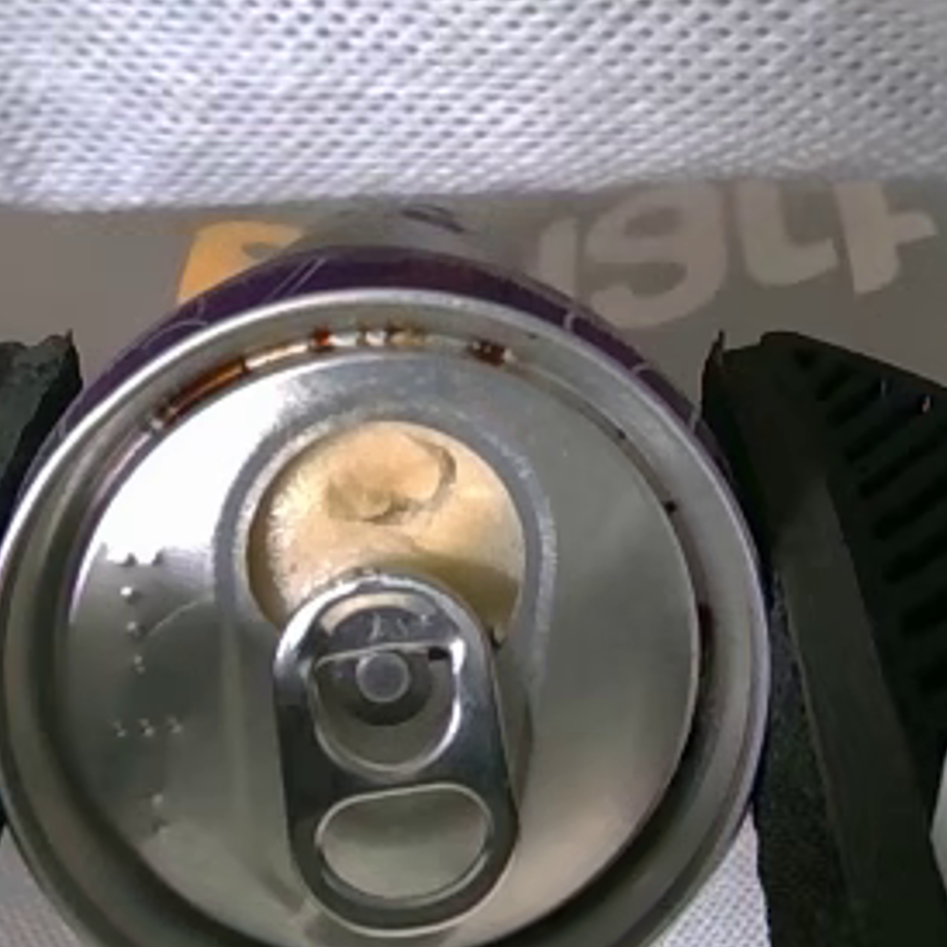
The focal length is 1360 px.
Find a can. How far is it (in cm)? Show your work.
Position in the image: (374, 620)
Opposite edges: (52, 438), (708, 875)
Size in pixels = √((708 - 52)² + (875 - 438)²) = 788 px
Actual size ≈ 5.5 cm
Distance = focal length × actual size / size in pixels = 1360 × 5.5 / 788 = 9.5 cm
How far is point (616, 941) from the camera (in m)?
0.096
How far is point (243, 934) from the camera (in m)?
0.095
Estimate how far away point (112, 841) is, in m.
0.095
